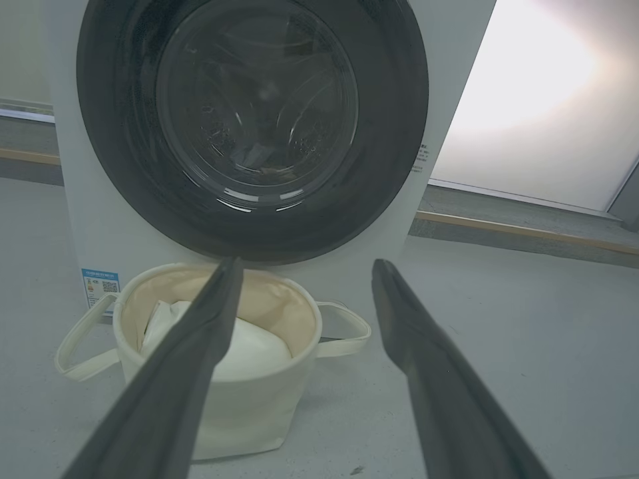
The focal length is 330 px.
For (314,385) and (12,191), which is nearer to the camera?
(314,385)

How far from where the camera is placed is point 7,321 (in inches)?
26.06

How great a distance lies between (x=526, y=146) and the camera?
5.471 feet

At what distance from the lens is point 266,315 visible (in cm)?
66.4

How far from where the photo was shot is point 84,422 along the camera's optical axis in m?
0.527

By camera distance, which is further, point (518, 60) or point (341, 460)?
point (518, 60)

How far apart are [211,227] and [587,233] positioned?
1858mm

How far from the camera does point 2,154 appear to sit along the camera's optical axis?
1103mm

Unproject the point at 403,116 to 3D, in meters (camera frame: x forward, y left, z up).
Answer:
(0.480, -0.122, 0.182)

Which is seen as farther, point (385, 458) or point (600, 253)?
point (600, 253)

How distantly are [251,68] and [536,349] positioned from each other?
1011 mm

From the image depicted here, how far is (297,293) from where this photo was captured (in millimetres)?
609

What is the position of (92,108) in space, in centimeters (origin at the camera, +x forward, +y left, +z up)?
(43.4, 31.2, 18.0)

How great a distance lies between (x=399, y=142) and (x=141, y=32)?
390 millimetres

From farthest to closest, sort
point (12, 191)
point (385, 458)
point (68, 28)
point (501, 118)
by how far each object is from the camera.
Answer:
point (501, 118) > point (12, 191) > point (385, 458) > point (68, 28)

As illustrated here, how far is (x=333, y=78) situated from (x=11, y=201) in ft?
3.947

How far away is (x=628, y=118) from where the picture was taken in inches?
65.08

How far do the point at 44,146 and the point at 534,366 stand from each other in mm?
1747

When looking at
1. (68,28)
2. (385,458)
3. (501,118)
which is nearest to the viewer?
(68,28)

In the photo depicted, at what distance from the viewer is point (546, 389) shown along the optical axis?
79.9 cm

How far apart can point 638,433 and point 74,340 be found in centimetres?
117.2

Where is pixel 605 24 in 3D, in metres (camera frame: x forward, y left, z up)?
(1.392, -1.286, 0.966)

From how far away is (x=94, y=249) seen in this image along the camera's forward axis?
599mm
